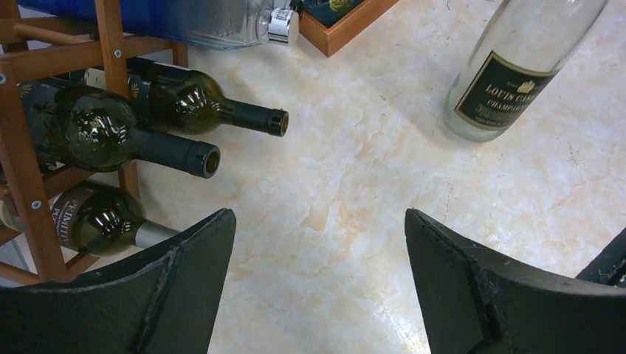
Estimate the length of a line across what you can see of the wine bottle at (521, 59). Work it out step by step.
True size ≈ 7.8 cm
Edges: (483, 34), (551, 80)
Apparent size = √((551 - 483)² + (80 - 34)²) = 82 px
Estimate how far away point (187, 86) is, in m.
0.348
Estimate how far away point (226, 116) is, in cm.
35.4
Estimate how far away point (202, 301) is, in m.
0.109
